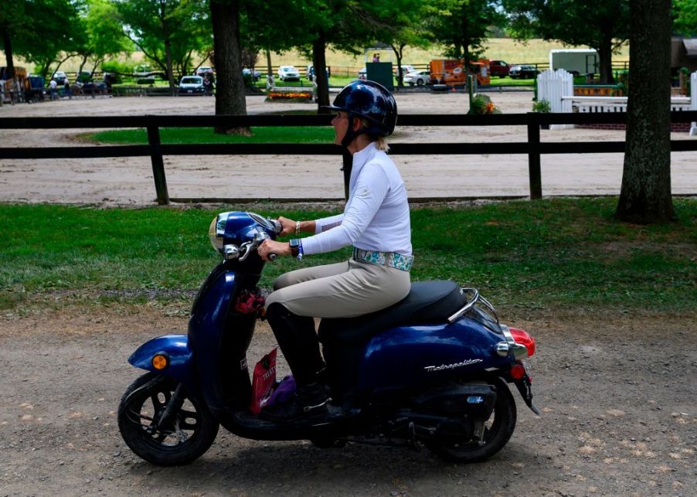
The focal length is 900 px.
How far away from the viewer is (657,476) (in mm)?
4215

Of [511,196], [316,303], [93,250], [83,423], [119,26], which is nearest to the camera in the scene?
[316,303]

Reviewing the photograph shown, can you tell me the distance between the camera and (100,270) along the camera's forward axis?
854 cm

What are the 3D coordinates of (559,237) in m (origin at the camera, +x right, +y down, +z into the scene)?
(2.26, -0.12, 9.59)

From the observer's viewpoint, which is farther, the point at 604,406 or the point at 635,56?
the point at 635,56

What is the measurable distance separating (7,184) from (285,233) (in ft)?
43.6

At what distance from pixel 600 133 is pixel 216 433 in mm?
22658

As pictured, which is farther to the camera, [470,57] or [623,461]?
[470,57]

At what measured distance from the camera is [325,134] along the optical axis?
26422 millimetres

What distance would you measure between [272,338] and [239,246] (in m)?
2.49

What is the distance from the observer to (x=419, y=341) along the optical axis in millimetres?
4199

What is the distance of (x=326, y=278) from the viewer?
4.18 m

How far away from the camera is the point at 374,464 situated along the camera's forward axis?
14.7 feet

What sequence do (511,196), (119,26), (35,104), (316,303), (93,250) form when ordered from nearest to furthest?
1. (316,303)
2. (93,250)
3. (511,196)
4. (35,104)
5. (119,26)

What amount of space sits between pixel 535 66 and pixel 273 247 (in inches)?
2967

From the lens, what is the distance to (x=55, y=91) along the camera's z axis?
61.5m

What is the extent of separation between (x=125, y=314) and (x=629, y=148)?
19.6ft

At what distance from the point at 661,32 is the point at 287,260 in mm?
4749

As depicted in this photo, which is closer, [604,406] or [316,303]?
[316,303]

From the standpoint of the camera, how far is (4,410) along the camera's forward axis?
17.3ft

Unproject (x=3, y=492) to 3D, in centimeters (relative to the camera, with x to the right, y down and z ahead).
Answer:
(-162, 115, 421)

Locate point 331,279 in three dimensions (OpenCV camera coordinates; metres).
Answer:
(-0.08, 0.14, 4.16)

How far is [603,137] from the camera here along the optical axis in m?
23.6
